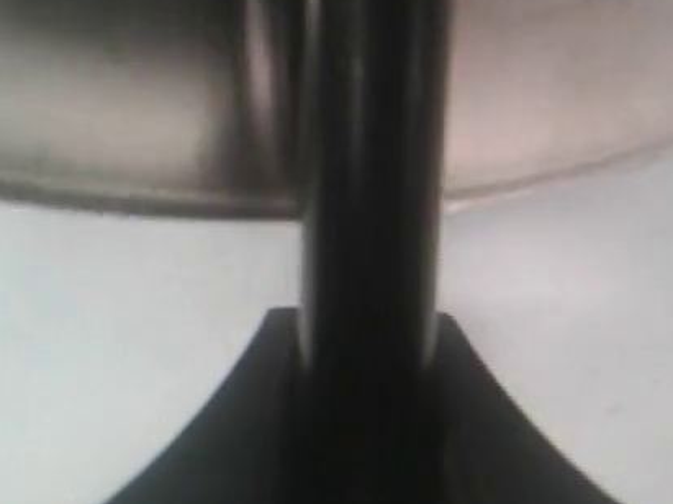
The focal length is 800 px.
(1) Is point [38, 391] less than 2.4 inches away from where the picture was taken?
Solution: Nope
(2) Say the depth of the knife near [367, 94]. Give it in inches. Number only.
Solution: 4
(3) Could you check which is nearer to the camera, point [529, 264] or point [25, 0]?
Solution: point [25, 0]
